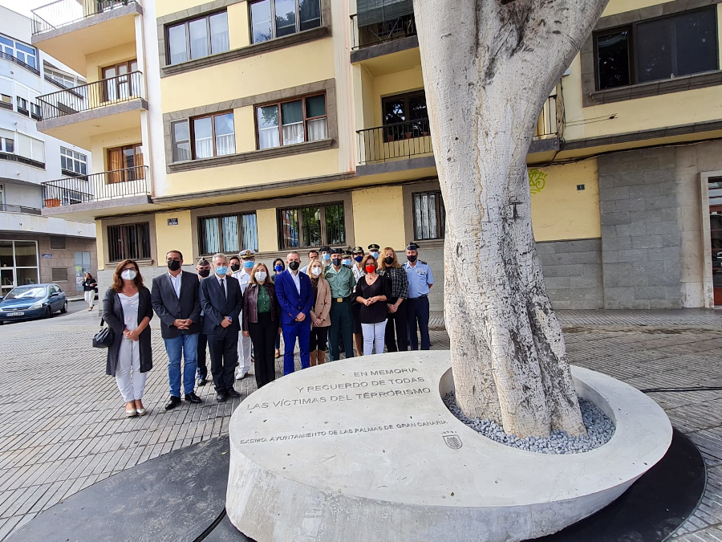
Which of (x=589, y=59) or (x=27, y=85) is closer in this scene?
(x=589, y=59)

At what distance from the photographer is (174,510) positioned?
2521 millimetres

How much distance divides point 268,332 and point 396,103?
31.7ft

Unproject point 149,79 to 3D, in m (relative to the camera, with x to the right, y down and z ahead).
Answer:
(-7.68, -6.94, 13.39)

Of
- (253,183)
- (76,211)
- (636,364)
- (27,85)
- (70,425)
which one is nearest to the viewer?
(70,425)

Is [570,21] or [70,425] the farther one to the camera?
[70,425]

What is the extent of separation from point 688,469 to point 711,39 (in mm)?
11534

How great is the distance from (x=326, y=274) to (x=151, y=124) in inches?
460

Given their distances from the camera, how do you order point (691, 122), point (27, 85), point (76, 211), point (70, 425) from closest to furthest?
1. point (70, 425)
2. point (691, 122)
3. point (76, 211)
4. point (27, 85)

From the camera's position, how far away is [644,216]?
9750 mm

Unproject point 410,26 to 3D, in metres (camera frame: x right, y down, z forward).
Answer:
(1.48, -7.34, 11.05)

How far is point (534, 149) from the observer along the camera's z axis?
9359mm

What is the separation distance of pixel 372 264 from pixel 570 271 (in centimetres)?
722

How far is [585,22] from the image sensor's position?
265 cm

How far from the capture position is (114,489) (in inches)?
113

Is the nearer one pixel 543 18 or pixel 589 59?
pixel 543 18

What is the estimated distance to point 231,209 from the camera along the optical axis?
43.7 feet

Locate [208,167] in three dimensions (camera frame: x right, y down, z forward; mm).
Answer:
(-5217, -3551, 12648)

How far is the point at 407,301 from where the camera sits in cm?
617

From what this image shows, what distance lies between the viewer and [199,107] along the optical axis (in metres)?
12.8

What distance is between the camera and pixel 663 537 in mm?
2008

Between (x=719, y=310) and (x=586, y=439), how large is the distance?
10.0m

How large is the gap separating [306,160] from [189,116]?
4.89m
